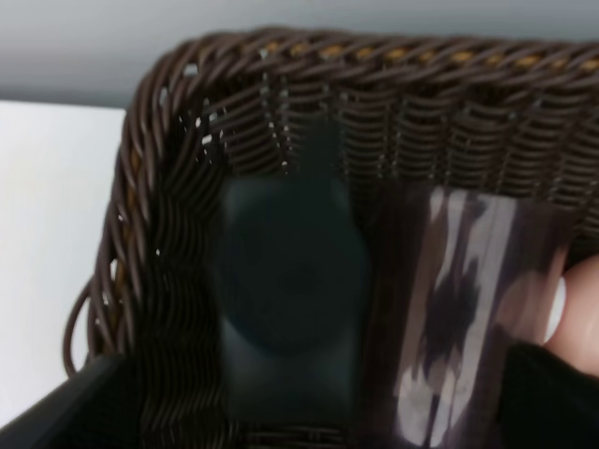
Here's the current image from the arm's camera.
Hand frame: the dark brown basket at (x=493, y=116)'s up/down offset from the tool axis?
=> Jog 29 mm up.
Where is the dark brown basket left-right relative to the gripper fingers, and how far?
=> About 71 mm to the right, I think.
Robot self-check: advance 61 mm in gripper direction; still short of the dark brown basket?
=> Yep
